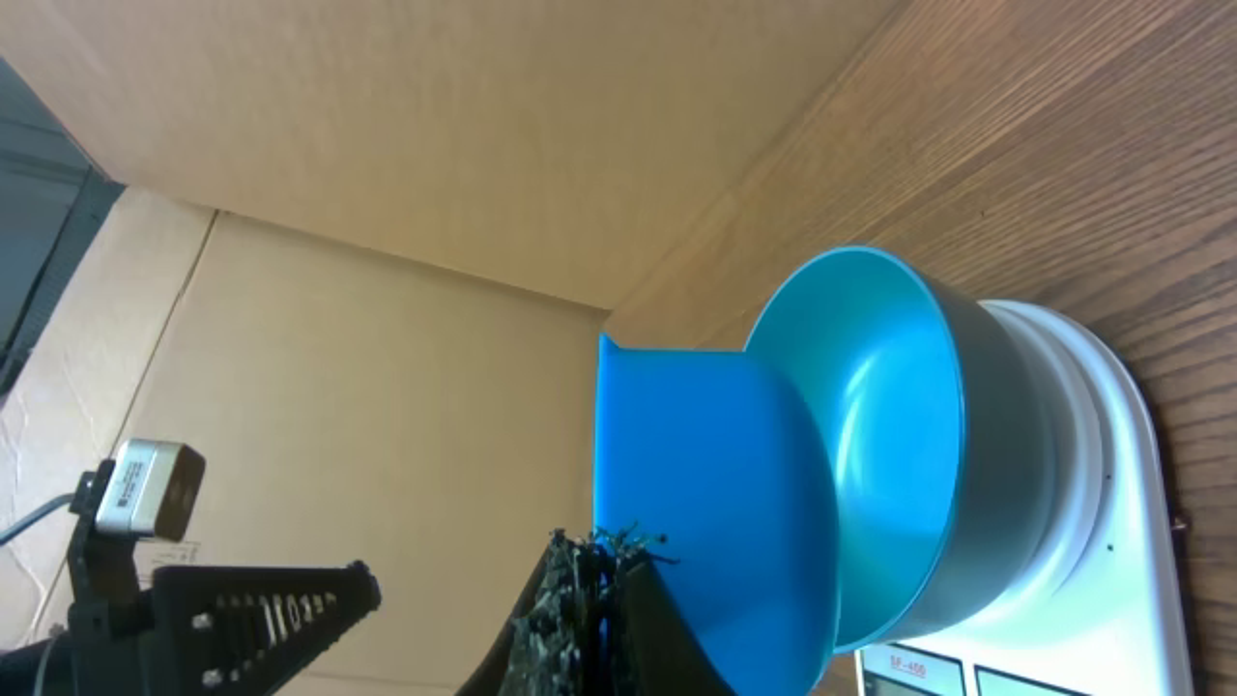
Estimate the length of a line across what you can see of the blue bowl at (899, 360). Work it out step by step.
Real span ≈ 14.3 cm
Opposite edges: (854, 248), (966, 616)
Apparent span = √((966 − 854)² + (616 − 248)²) = 385 px
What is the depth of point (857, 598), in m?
0.28
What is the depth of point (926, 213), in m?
0.38
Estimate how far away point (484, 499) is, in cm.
96.7
